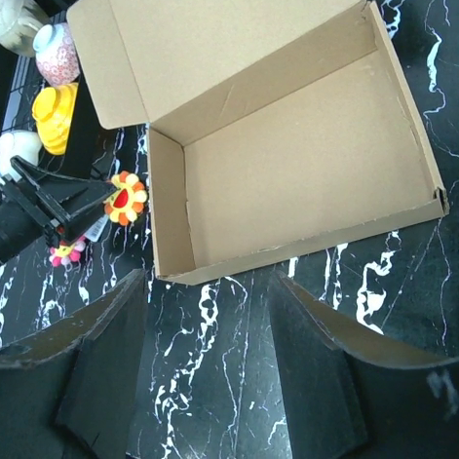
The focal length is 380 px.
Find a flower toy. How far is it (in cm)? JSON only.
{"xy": [124, 206], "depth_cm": 50.9}
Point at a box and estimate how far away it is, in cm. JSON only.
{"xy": [290, 147], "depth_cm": 40.2}
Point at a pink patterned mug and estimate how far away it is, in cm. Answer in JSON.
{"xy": [57, 57], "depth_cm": 61.7}
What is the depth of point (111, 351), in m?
0.096
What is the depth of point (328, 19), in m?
0.340
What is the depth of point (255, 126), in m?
0.434
